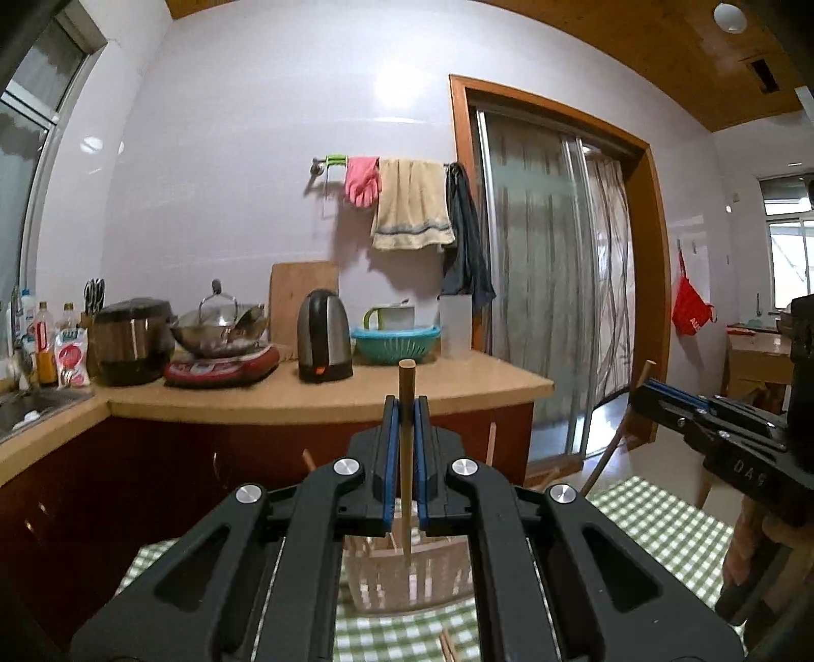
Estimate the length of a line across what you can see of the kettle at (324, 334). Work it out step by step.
True size ≈ 14.1 cm
Endpoints: (296, 337), (349, 333)
Size in pixels = √((349 - 296)² + (337 - 333)²) = 53 px
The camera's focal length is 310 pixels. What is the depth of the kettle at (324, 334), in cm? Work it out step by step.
Distance = focal length · true size / size in pixels = 310 · 14.1 / 53 = 82.5 cm
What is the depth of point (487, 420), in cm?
69.4
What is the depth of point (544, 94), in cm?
127.0
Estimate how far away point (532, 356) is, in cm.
164.1
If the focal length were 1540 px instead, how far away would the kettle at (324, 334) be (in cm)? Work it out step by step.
Distance = focal length · true size / size in pixels = 1540 · 14.1 / 53 = 409.7 cm
